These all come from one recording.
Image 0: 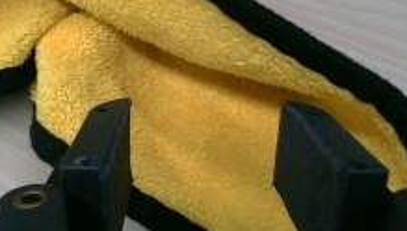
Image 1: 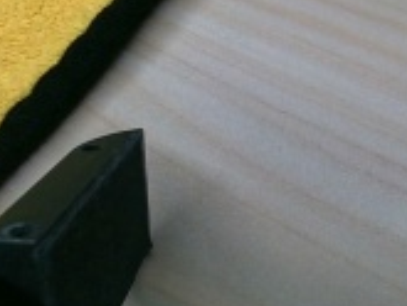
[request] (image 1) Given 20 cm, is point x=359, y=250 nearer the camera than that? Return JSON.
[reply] {"estimate": true}
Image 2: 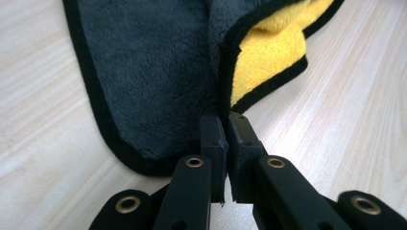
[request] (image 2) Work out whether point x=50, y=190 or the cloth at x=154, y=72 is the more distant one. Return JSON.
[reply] {"estimate": "cloth at x=154, y=72"}
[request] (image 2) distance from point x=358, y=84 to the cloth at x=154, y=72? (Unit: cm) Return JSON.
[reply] {"estimate_cm": 17.2}
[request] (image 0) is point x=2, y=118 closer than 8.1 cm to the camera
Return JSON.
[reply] {"estimate": false}
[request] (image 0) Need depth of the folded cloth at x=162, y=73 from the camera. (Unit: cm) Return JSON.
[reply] {"estimate_cm": 15.9}
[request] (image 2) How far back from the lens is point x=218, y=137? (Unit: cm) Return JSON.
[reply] {"estimate_cm": 8.4}
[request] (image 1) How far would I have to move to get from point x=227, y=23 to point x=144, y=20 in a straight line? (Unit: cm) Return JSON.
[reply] {"estimate_cm": 2.1}
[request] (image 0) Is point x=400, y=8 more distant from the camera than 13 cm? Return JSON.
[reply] {"estimate": true}
